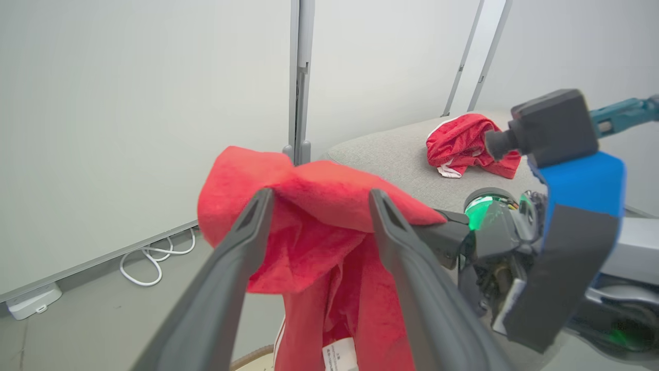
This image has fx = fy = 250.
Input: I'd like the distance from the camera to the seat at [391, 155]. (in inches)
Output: 22.5
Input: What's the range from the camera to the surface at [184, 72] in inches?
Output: 21.8
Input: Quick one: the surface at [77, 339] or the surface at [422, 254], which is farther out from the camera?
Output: surface at [77, 339]
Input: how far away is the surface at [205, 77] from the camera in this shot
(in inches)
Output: 23.1
